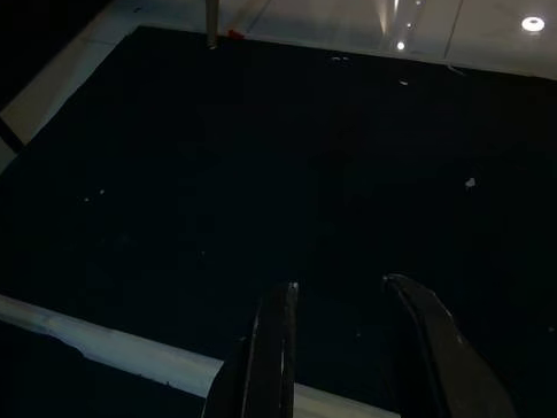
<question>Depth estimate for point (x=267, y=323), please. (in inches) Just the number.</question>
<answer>3.4</answer>
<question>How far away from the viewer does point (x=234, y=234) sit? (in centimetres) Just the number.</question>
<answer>97.2</answer>
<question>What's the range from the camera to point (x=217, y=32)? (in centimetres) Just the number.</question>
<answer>135.0</answer>
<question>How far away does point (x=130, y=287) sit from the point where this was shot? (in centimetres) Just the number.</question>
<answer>93.9</answer>
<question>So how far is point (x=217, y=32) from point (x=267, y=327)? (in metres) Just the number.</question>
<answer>1.377</answer>
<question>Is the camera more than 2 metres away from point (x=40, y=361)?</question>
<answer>No.</answer>
